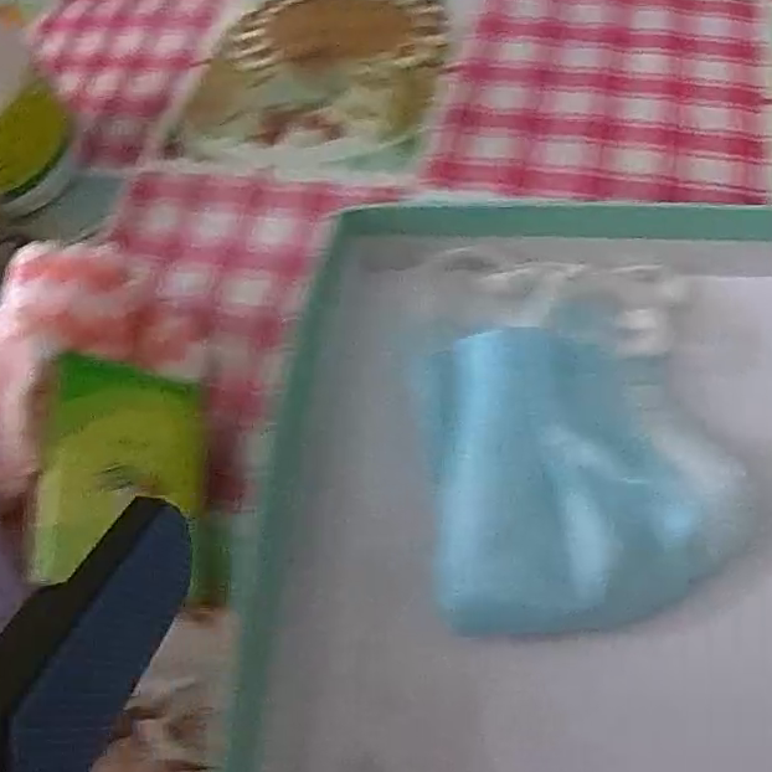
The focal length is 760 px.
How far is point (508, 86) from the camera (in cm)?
28.6
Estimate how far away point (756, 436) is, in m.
0.202
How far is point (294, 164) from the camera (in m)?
0.274
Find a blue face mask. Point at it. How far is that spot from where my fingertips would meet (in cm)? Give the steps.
Where the fingertips would meet: at (507, 490), depth ≈ 12.9 cm
Blue face mask: at (581, 505), depth ≈ 17.5 cm
Forward = object depth - fingertip depth = 17.5 - 12.9 = 4.6 cm
Right of the fingertips ≈ 1.8 cm
Down from the fingertips ≈ 1.7 cm
Distance = sqrt(forward^2 + right^2 + down^2) = sqrt(4.6^2 + 1.8^2 + 1.7^2) = 5.2 cm
